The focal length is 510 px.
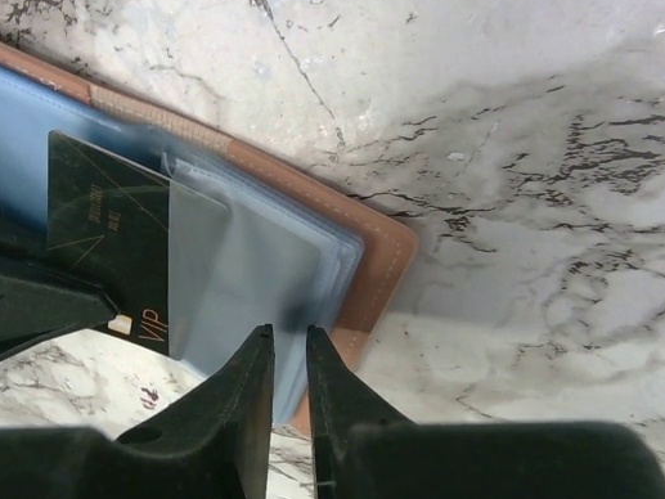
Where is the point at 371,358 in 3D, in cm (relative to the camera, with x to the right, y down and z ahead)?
(1.3, 3.6, 16.8)

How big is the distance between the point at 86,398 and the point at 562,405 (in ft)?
0.80

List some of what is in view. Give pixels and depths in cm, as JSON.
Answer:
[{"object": "translucent pocket leaf", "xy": [243, 282], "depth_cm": 15.6}, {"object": "dark credit card", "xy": [106, 230], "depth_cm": 16.0}]

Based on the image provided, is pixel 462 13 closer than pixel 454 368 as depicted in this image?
Yes

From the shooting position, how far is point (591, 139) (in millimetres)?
107

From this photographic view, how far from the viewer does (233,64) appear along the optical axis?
0.418 feet

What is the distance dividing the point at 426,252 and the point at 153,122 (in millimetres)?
85

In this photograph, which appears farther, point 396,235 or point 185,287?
point 185,287

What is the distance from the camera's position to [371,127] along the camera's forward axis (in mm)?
123

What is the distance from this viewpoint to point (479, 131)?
115mm

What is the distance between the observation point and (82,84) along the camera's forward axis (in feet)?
0.47

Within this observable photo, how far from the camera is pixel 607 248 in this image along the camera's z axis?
0.12 meters

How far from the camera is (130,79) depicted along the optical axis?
0.463ft

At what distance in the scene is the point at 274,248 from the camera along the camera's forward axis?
14.4 centimetres

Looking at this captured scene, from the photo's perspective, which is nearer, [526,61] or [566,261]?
[526,61]

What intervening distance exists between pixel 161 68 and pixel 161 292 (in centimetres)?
7.4

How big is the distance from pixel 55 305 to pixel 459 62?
144mm

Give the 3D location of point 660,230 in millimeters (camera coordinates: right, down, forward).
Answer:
(71, -4, 112)
